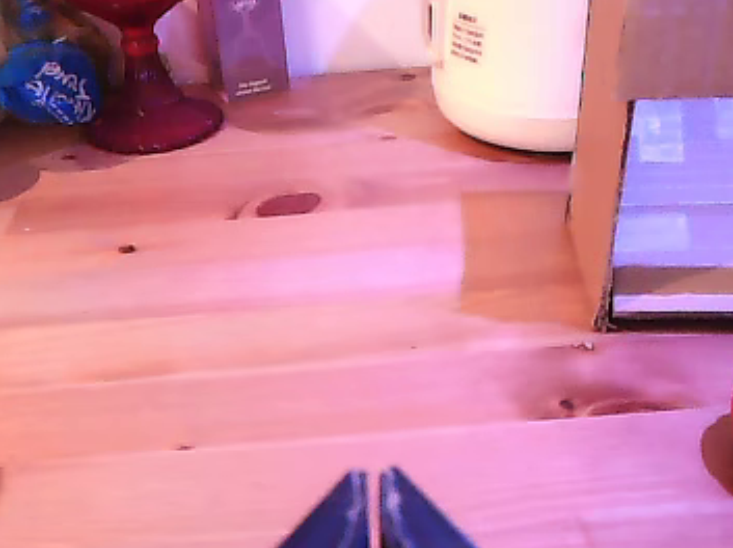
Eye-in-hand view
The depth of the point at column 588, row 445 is 33.7 cm.
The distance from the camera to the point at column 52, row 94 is 58.8 cm.
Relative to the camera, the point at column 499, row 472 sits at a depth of 32.8 cm.
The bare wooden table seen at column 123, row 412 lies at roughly 36.8 cm from the camera.
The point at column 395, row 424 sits 35.3 cm from the camera.
